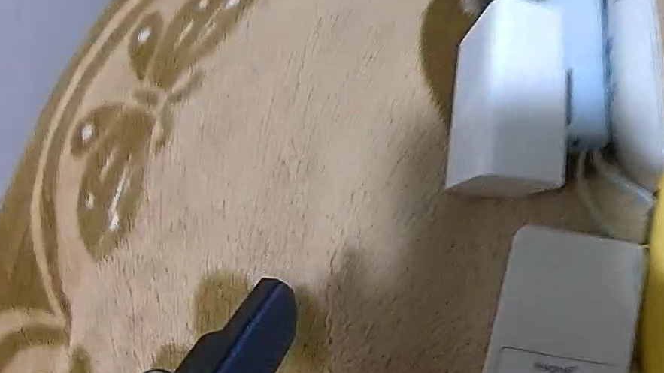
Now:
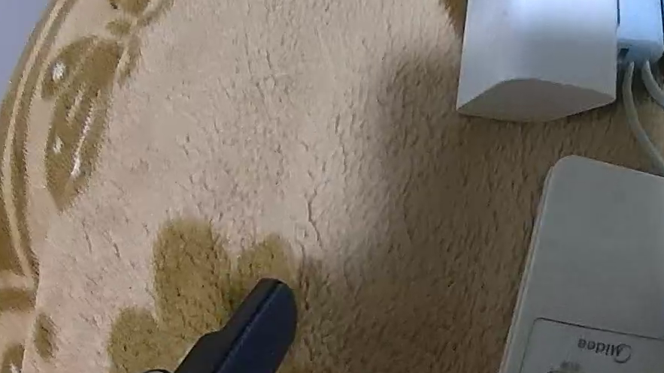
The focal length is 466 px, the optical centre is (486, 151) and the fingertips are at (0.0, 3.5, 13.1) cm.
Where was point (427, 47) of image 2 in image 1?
[422, 138]
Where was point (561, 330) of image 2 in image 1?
[522, 356]
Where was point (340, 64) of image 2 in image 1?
[352, 149]
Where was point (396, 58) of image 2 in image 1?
[398, 147]
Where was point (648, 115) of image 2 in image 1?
[598, 188]
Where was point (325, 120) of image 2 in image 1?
[341, 195]
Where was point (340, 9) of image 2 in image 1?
[350, 103]
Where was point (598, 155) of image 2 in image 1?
[554, 222]
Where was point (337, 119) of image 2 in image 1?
[351, 195]
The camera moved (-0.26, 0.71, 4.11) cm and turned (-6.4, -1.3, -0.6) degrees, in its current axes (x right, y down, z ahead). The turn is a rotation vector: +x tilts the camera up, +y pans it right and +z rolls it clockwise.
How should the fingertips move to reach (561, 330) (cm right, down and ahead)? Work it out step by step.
Same point in image 1: (522, 356)
Lens distortion: too large to triangulate
Depth by eye ≈ 11.1 cm
Right of the camera ≈ 1.9 cm
Down from the camera ≈ 4.6 cm
Offset = (right, down, depth) - fingertips = (1.9, 4.6, 11.1) - (0.0, 3.5, 13.1) = (1.9, 1.1, -2.0) cm
Between the fingers? yes
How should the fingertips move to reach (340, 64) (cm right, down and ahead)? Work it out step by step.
Same point in image 1: (352, 149)
Lens distortion: too large to triangulate
Depth by eye ≈ 15.0 cm
Right of the camera ≈ -4.9 cm
Down from the camera ≈ -3.0 cm
Offset = (right, down, depth) - fingertips = (-4.9, -3.0, 15.0) - (0.0, 3.5, 13.1) = (-4.9, -6.5, 1.9) cm
Between the fingers? no
